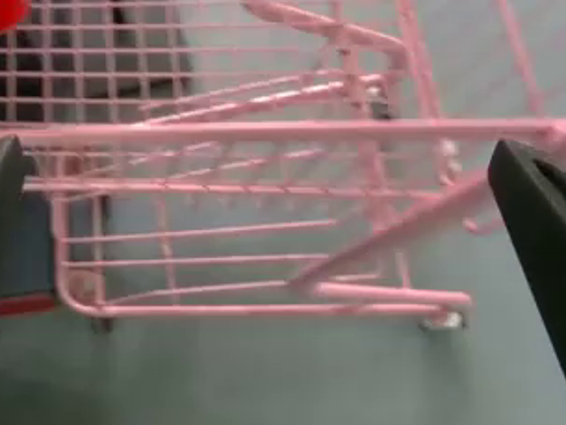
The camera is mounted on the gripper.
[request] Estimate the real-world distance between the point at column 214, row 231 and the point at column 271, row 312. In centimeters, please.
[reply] 16.9 cm
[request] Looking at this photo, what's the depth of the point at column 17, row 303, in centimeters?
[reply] 87.4 cm
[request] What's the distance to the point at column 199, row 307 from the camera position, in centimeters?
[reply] 92.9 cm
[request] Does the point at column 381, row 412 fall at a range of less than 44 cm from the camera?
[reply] no
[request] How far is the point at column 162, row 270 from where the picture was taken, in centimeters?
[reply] 96.0 cm
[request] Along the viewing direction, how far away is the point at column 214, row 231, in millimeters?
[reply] 992 mm
